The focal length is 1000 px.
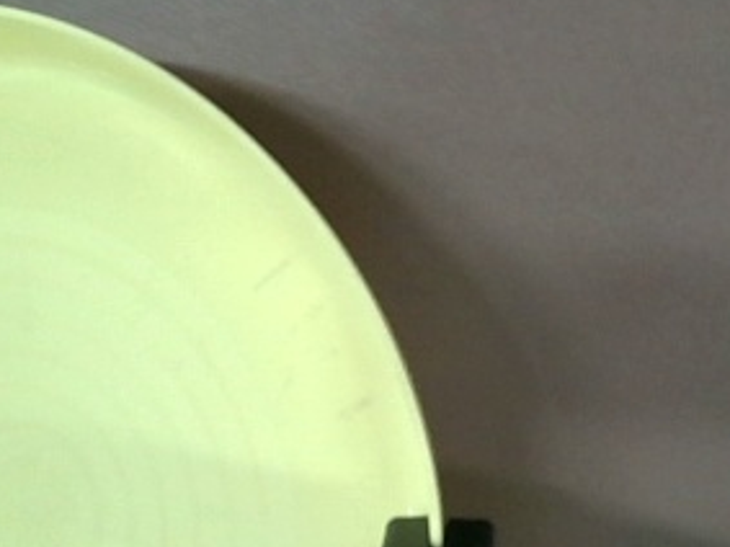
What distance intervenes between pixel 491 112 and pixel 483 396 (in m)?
0.05

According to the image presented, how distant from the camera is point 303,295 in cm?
17.6

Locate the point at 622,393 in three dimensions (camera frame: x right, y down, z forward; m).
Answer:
(0.049, 0.023, 0.185)

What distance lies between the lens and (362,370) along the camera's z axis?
173 millimetres

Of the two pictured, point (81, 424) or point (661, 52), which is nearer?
point (661, 52)

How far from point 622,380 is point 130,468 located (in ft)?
0.31

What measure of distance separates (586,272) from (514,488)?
0.04 metres

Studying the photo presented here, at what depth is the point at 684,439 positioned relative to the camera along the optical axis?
18.3 cm

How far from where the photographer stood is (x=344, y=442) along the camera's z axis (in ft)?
0.58

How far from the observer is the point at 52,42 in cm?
17.5

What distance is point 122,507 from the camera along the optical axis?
0.658 ft

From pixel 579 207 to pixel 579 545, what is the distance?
0.214 feet

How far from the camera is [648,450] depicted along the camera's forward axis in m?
0.18

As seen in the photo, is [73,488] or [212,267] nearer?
[212,267]

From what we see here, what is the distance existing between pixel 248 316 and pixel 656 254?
75mm

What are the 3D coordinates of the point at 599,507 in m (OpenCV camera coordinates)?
(0.045, 0.045, 0.189)

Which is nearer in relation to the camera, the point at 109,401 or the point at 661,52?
the point at 661,52

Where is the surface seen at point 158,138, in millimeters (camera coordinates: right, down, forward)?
(-35, -24, 180)

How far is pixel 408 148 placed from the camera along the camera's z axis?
7.41 inches

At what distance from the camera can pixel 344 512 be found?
0.590 feet

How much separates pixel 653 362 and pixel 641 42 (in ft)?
0.20
